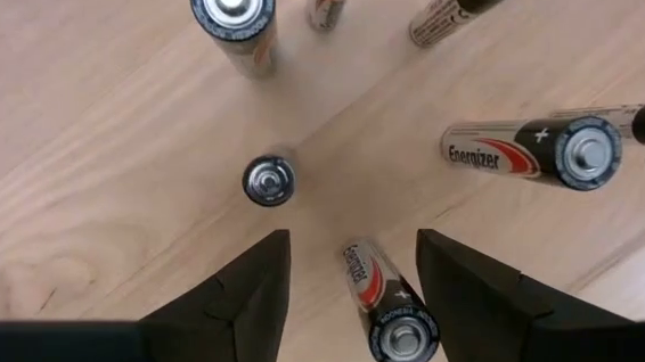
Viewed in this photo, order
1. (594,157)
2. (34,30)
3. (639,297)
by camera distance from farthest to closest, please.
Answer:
(639,297) → (34,30) → (594,157)

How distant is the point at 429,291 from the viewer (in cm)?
9.3

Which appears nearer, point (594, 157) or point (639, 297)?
point (594, 157)

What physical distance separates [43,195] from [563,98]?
16.1 cm

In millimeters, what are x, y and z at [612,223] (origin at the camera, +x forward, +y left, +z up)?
(123, -97, -14)

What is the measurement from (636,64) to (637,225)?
0.174 feet

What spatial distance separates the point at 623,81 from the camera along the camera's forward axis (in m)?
0.12

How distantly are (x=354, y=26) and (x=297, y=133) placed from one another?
0.04m

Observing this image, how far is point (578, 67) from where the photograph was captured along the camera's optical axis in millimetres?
114

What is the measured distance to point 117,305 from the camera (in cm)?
11.4

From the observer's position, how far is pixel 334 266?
118 mm

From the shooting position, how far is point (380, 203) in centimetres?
11.6

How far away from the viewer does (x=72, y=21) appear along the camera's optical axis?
101mm

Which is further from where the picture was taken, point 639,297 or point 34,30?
point 639,297

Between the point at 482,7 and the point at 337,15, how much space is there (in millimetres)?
37

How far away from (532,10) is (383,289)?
3.73 inches

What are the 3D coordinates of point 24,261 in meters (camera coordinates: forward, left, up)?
(0.110, 0.090, -0.024)

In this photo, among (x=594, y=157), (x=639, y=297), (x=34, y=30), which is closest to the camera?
(x=594, y=157)

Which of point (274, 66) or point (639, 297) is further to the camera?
point (639, 297)

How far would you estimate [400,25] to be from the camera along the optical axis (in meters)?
0.11

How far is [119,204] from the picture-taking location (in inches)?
4.31

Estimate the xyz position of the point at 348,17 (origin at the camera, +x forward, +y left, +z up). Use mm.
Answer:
(107, -7, 47)

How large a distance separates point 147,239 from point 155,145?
0.03 metres
